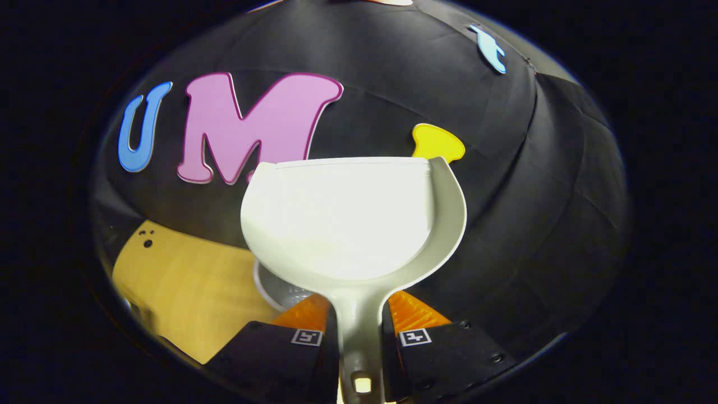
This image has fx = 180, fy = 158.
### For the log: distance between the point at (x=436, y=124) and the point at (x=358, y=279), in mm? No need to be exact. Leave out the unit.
293

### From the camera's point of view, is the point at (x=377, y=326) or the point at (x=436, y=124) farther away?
point at (x=436, y=124)

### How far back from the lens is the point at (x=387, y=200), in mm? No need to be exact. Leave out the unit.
164

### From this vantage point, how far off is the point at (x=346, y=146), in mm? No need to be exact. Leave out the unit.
262

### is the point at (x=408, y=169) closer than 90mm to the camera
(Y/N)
N.

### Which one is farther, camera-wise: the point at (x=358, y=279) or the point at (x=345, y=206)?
point at (x=345, y=206)

